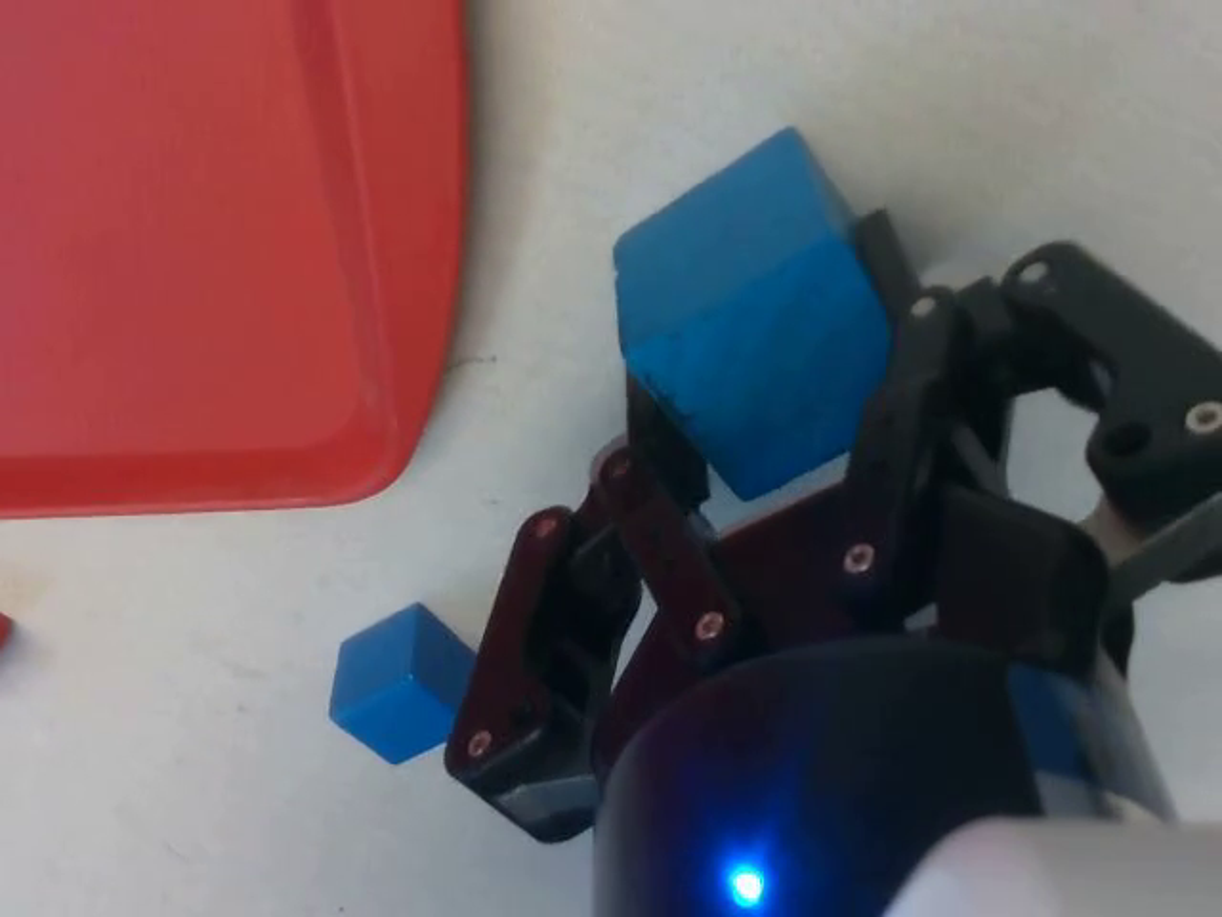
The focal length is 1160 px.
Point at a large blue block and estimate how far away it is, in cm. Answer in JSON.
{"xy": [753, 323], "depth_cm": 22.1}
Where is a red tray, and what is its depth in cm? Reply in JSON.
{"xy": [235, 172], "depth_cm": 25.1}
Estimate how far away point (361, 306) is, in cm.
27.1
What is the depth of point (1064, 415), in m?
0.30
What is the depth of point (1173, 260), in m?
0.28
